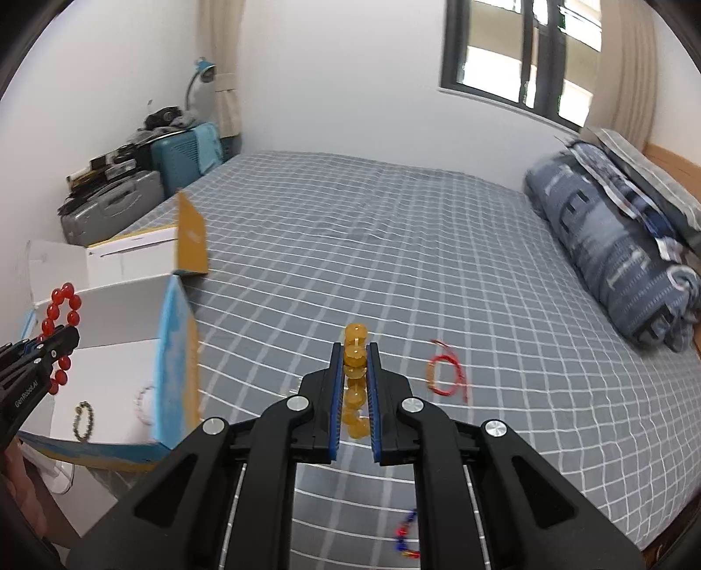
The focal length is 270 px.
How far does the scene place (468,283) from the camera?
564 mm

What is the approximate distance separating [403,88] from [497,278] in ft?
2.895

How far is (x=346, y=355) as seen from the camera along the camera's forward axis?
0.111 meters

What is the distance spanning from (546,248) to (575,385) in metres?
0.579

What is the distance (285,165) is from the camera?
1.046 meters

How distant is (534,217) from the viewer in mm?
876

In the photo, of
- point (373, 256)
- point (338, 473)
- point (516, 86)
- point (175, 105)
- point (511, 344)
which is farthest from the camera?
point (175, 105)

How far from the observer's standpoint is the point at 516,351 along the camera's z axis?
399 mm

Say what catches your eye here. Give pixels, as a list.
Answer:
- red cord bracelet (447, 373)
- white bracelet (144, 404)
- yellow bead bracelet (355, 364)
- box (109, 364)
- dark bead bracelet (83, 421)
- folded blue duvet (613, 246)

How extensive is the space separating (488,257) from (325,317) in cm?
47.9

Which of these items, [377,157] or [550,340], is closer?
[550,340]

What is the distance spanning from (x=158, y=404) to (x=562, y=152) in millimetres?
1402

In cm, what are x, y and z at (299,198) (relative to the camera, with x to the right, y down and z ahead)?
(-19.6, -29.0, 85.4)

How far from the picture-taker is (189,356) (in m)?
0.295

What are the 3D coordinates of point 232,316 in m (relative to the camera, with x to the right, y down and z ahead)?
(-0.210, 0.052, 0.414)

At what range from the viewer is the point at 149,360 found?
312 millimetres

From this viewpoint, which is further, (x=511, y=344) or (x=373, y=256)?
(x=373, y=256)

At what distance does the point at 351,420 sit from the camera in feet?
0.390
